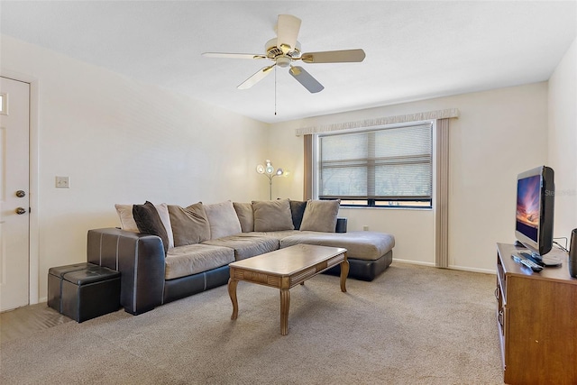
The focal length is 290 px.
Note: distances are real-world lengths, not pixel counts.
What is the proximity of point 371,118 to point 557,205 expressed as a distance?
8.50ft

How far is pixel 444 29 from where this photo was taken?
2.38 meters

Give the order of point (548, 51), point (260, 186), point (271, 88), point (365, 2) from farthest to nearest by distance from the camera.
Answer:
point (260, 186) > point (271, 88) > point (548, 51) > point (365, 2)

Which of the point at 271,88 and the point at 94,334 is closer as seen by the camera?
the point at 94,334

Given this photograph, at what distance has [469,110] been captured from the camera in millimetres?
3943

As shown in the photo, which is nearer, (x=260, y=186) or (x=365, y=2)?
(x=365, y=2)

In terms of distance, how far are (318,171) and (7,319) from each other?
4.38 meters

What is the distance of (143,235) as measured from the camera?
256 cm

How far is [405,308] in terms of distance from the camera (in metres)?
2.61

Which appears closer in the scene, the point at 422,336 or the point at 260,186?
the point at 422,336

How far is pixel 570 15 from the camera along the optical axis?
7.13ft

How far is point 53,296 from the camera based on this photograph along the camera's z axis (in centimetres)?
257

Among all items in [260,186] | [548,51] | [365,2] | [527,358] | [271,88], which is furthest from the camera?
[260,186]

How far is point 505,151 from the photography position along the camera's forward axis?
372 centimetres

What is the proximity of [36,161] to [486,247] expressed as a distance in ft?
17.1

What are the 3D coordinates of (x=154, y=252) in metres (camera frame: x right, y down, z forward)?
(-1.17, 0.52, 2.53)

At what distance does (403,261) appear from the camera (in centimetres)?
441

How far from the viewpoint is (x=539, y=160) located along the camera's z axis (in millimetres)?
3537

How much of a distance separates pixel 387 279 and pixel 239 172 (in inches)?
118

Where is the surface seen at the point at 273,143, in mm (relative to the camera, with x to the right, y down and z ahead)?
(-299, -978, 5809)

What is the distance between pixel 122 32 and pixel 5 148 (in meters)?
1.48

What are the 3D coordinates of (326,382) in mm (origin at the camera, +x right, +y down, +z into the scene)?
(210, 1044, 1586)

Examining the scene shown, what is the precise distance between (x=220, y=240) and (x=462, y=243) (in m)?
3.30
